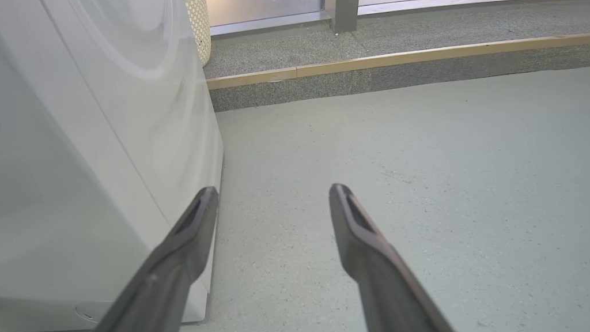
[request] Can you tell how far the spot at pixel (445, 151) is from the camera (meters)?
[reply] 0.766
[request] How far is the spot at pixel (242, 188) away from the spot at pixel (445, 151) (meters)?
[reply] 0.531
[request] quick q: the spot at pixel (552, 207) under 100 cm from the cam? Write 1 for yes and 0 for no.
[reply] 1
